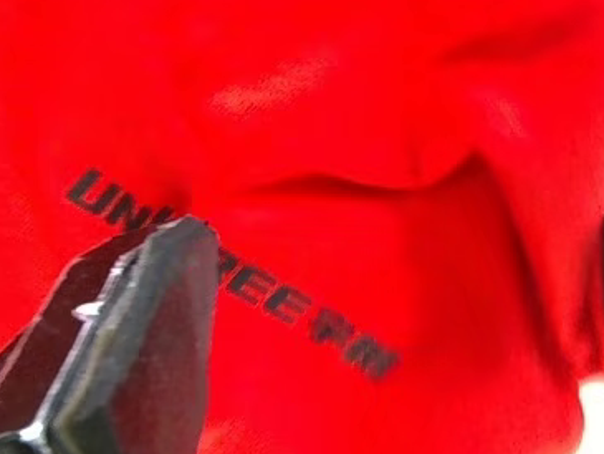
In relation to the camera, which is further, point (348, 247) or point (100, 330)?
point (348, 247)

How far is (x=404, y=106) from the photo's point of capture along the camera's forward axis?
100mm

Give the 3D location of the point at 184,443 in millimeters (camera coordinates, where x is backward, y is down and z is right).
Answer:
(-84, 26, -14)

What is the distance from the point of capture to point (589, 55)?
8.5 cm

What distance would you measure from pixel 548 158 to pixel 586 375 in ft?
0.127

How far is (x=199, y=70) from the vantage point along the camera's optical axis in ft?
0.331

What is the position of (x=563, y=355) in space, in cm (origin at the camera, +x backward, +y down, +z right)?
(-10.3, 2.0, 4.2)

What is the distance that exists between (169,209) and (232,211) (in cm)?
1.0

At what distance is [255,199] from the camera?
0.355 ft

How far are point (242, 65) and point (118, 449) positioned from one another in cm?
5.9

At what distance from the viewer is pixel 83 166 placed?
0.104m

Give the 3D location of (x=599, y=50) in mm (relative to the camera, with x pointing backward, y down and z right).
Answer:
(-84, -24, 41)

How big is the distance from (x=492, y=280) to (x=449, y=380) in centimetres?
1.8

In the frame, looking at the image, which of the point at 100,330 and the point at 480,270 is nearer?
the point at 100,330

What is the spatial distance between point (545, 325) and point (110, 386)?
69 mm

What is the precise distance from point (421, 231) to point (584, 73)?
3.6 centimetres

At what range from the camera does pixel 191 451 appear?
0.286ft

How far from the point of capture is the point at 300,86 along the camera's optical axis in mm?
102

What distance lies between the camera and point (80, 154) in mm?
103

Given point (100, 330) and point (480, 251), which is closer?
point (100, 330)

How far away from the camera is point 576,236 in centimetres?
9.3
